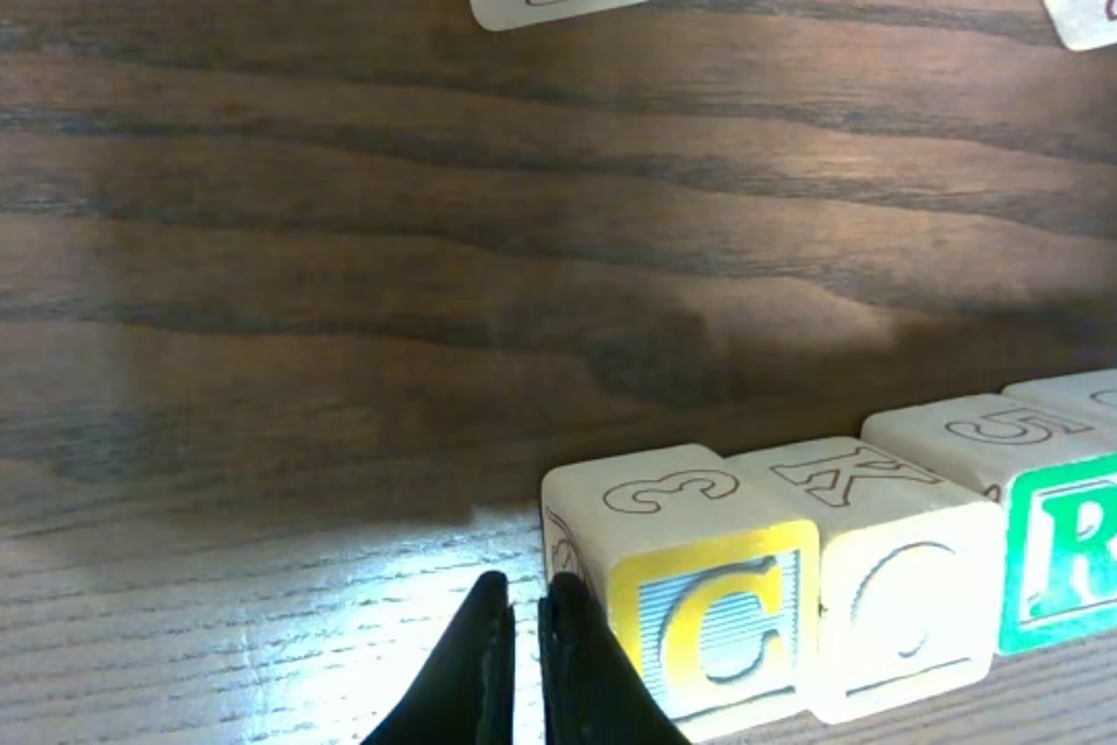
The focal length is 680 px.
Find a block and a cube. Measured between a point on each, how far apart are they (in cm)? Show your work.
Block: at (691, 549), depth ~ 8.3 cm
Cube: at (913, 530), depth ~ 9.0 cm
Offset in the image plane ~ 3.2 cm
Depth offset = 9.0 - 8.3 = 0.7 cm
Distance = sqrt(offset in the image plane**2 + depth offset**2) = sqrt(3.2**2 + 0.7**2) = 3.3 cm
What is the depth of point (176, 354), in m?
0.10
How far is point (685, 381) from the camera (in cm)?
11.3
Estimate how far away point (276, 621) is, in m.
0.10
